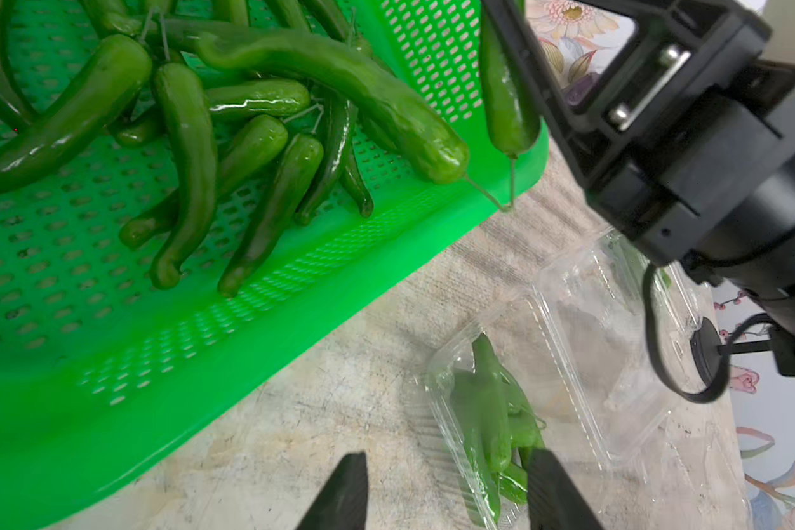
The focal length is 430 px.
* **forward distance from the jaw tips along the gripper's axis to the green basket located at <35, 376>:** 6.2 centimetres
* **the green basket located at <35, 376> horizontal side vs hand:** Left
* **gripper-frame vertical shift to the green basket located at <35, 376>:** 3.2 centimetres down
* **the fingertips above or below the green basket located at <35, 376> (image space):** Below
